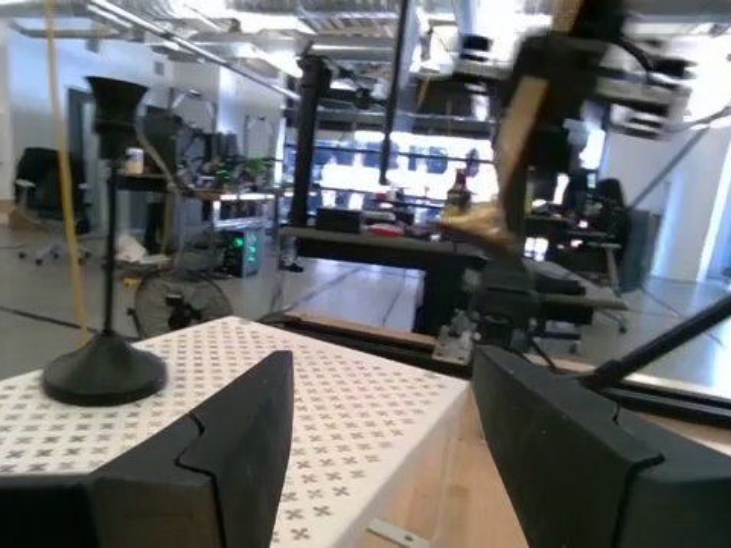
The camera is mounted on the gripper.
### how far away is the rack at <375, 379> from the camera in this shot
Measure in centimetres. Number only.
32.9

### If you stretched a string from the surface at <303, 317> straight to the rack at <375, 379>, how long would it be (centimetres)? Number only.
56.7

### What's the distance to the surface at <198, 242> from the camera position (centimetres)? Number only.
454.3

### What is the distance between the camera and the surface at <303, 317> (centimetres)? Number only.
88.3

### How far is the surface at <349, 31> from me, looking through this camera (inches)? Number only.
195.6

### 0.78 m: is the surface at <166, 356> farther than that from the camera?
No.

